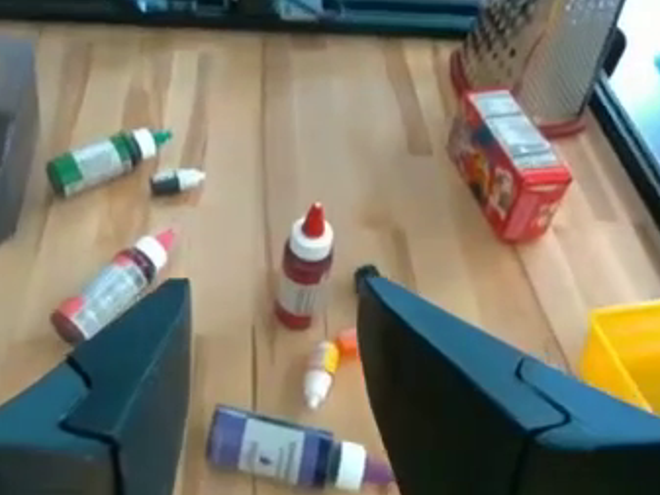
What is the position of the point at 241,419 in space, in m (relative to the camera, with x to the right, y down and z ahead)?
(-0.056, 0.106, 0.398)

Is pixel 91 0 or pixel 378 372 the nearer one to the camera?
pixel 378 372

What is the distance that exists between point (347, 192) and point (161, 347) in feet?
1.682

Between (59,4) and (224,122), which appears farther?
(59,4)

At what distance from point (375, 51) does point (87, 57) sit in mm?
326

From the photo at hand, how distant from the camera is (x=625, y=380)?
0.438 metres

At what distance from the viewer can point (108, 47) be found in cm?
67.7

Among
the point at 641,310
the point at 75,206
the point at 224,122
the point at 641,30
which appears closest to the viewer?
the point at 641,310

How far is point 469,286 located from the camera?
0.538 metres

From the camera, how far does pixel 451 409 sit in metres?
0.076

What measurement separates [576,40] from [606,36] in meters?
0.026

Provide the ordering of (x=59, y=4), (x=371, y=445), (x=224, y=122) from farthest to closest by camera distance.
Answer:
(x=59, y=4) → (x=224, y=122) → (x=371, y=445)

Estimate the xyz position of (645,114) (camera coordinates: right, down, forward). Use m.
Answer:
(0.981, -0.426, 2.156)

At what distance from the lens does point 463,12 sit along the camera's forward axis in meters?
0.783

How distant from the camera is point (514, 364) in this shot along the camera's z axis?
78 mm

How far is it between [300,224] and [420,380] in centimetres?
34.3

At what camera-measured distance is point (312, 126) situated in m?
0.638

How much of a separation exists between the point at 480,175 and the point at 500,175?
0.033 meters

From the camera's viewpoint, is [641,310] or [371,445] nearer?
[371,445]

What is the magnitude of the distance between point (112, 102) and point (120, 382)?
0.610m

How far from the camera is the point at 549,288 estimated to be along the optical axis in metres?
0.550

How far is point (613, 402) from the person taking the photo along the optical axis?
0.071m

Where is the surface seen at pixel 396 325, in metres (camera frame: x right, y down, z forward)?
(0.008, 0.010, 0.089)
